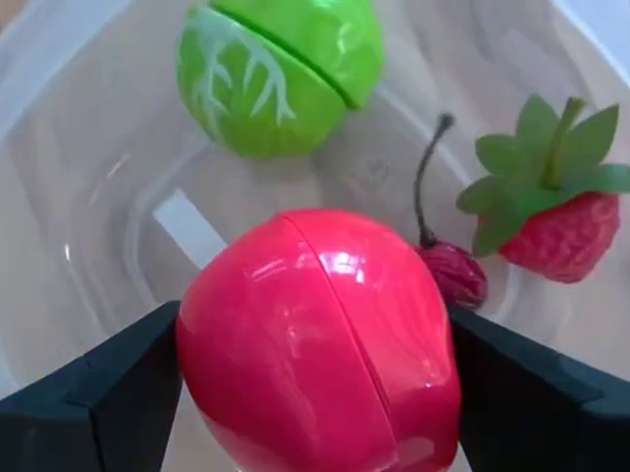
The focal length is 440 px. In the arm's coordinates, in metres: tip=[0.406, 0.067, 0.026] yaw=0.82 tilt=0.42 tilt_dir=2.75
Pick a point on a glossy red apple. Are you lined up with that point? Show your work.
Glossy red apple: pixel (318, 345)
Spot straight below the gripper: (313, 320)
Gap right in the image ≈ 0.004 m
Gap up in the image ≈ 0.001 m
Image right, in the arm's axes = (cos(yaw), sin(yaw)) = (cos(0.82), sin(0.82)) = (0.682, 0.731)
Image up, in the arm's axes = (-sin(yaw), cos(yaw)) = (-0.731, 0.682)
Move = gap right × image right + gap up × image up = 0.004 × (0.682, 0.731) + 0.001 × (-0.731, 0.682) = (0.002, 0.004) m
Target = tip + move = (0.406, 0.067) + (0.002, 0.004) = (0.408, 0.071) m
Distance to move = √(0.002² + 0.004²) = 0.004 m
Lined up (within 0.02 m)? 0.004 < 0.02, so yes
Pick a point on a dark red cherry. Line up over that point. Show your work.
Dark red cherry: pixel (453, 272)
Spot straight below the gripper: (313, 320)
Gap right in the image ≈ 0.037 m
Gap up in the image ≈ 0.011 m
Image right, in the arm's axes = (cos(yaw), sin(yaw)) = (cos(0.82), sin(0.82)) = (0.682, 0.731)
Image up, in the arm's axes = (-sin(yaw), cos(yaw)) = (-0.731, 0.682)
Move = gap right × image right + gap up × image up = 0.037 × (0.682, 0.731) + 0.011 × (-0.731, 0.682) = (0.017, 0.035) m
Target = tip + move = (0.406, 0.067) + (0.017, 0.035) = (0.423, 0.102) m
Distance to move = √(0.017² + 0.035²) = 0.039 m
Lined up before moving (within 0.02 m)? 0.039 ≥ 0.02, so no
